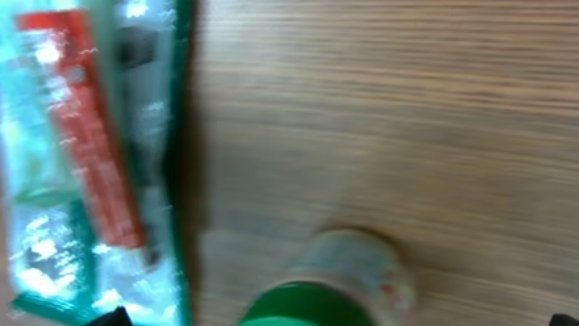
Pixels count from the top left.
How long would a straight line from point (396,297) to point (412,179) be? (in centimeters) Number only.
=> 5.6
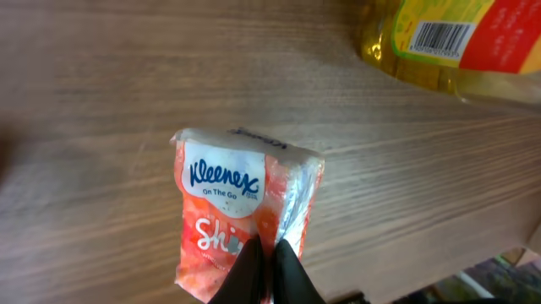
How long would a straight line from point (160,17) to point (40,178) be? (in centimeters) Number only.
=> 11.4
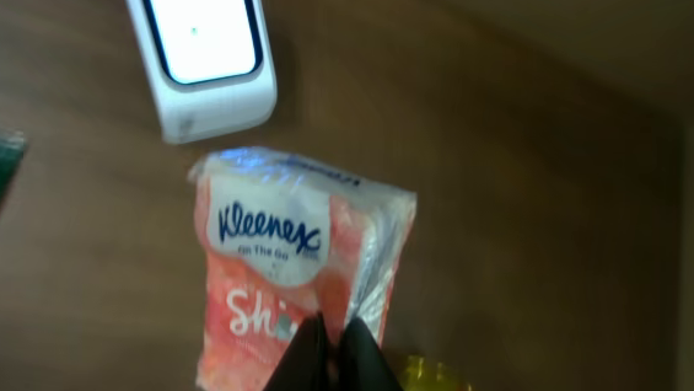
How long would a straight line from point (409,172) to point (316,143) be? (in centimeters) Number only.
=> 10.7
